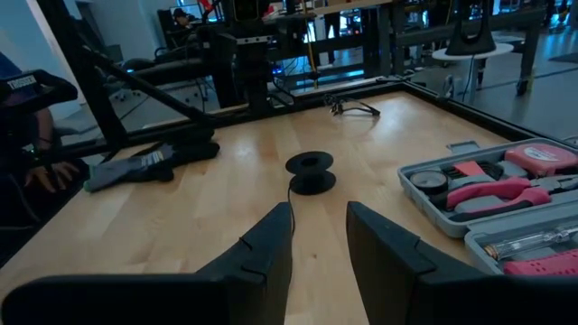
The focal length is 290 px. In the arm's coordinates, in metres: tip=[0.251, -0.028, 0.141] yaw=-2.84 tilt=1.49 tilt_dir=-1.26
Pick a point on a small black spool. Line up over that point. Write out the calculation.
Small black spool: at (312, 162)
Going straight down, the gripper lands: below the image
Offset right in the image ≈ -0.002 m
Offset up in the image ≈ 0.283 m
Image right, in the arm's axes = (cos(yaw), sin(yaw)) = (cos(-2.84), sin(-2.84)) = (-0.955, -0.297)
Image up, in the arm's axes = (-sin(yaw), cos(yaw)) = (0.297, -0.955)
Move = offset right × image right + offset up × image up = -0.002 × (-0.955, -0.297) + 0.283 × (0.297, -0.955) = (0.086, -0.270) m
Target = tip + move = (0.251, -0.028) + (0.086, -0.270) = (0.337, -0.298) m
Distance to move = √(0.086² + (-0.270)²) = 0.283 m
Already lined up (within 0.02 m)? 0.283 ≥ 0.02, so no
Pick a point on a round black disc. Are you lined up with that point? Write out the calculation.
Round black disc: at (308, 185)
Going straight down, the gripper lands: below the image
Offset right in the image ≈ -0.011 m
Offset up in the image ≈ 0.270 m
Image right, in the arm's axes = (cos(yaw), sin(yaw)) = (cos(-2.84), sin(-2.84)) = (-0.955, -0.297)
Image up, in the arm's axes = (-sin(yaw), cos(yaw)) = (0.297, -0.955)
Move = offset right × image right + offset up × image up = -0.011 × (-0.955, -0.297) + 0.270 × (0.297, -0.955) = (0.091, -0.255) m
Target = tip + move = (0.251, -0.028) + (0.091, -0.255) = (0.342, -0.283) m
Distance to move = √(0.091² + (-0.255)²) = 0.271 m
Lined up (within 0.02 m)? 0.271 ≥ 0.02, so no
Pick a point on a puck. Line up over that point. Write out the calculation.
Puck: at (428, 180)
Going straight down, the gripper lands: below the image
Offset right in the image ≈ 0.132 m
Offset up in the image ≈ 0.215 m
Image right, in the arm's axes = (cos(yaw), sin(yaw)) = (cos(-2.84), sin(-2.84)) = (-0.955, -0.297)
Image up, in the arm's axes = (-sin(yaw), cos(yaw)) = (0.297, -0.955)
Move = offset right × image right + offset up × image up = 0.132 × (-0.955, -0.297) + 0.215 × (0.297, -0.955) = (-0.062, -0.245) m
Target = tip + move = (0.251, -0.028) + (-0.062, -0.245) = (0.189, -0.273) m
Distance to move = √((-0.062)² + (-0.245)²) = 0.253 m
Already lined up (within 0.02 m)? 0.253 ≥ 0.02, so no
